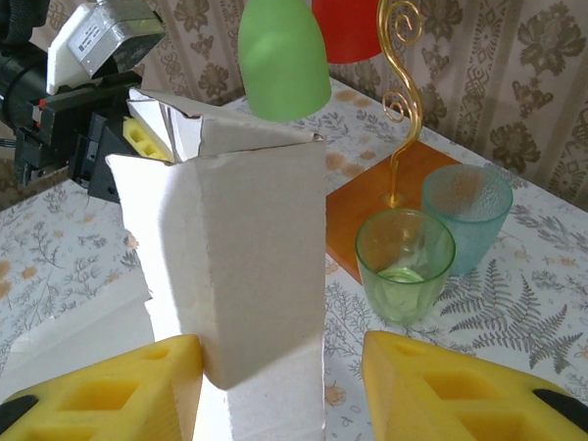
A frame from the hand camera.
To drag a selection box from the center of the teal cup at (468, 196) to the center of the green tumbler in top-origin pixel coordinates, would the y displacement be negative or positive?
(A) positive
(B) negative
B

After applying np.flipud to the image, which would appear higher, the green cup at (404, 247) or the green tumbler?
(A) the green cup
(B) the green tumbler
A

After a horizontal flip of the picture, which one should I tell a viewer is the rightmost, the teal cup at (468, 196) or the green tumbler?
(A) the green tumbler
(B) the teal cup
A

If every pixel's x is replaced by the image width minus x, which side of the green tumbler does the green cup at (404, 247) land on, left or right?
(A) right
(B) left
B

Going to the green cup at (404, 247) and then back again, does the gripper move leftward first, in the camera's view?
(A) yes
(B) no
B

